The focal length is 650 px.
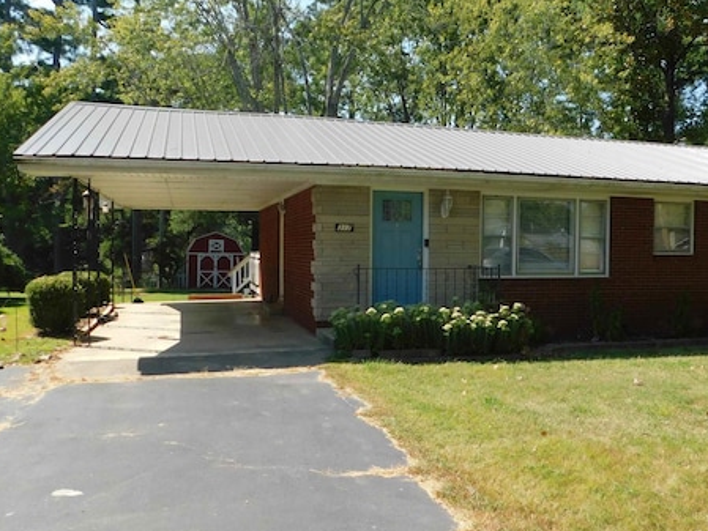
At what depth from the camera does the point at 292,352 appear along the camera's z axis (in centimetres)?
914

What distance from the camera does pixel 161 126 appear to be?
11.3m

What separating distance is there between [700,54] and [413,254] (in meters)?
20.8

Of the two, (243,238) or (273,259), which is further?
(243,238)

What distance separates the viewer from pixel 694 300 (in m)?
11.5

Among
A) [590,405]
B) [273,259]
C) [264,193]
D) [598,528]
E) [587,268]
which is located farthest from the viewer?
[273,259]

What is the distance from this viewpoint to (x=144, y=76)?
87.6 feet

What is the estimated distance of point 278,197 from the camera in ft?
48.0

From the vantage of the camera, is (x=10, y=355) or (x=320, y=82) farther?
(x=320, y=82)

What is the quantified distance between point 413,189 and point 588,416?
5432 millimetres

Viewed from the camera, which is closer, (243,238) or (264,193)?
(264,193)

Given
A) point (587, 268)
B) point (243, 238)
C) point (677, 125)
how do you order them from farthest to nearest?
point (243, 238) > point (677, 125) > point (587, 268)

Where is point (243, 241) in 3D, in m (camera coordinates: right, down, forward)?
(-5.46, -1.18, 33.25)

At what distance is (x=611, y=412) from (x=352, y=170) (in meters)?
4.92

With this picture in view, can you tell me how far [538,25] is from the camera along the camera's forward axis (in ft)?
79.1

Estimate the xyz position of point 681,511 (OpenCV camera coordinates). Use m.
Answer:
(1.87, 1.40, 3.57)

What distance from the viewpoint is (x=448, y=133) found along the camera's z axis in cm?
1406

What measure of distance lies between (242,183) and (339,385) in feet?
18.3

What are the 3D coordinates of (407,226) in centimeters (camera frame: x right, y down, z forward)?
(87, -63, 1039)

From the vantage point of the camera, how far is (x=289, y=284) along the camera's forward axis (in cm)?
1357

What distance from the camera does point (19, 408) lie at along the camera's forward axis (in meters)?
6.28

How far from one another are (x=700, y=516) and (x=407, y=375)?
4.23m

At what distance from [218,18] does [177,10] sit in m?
1.56
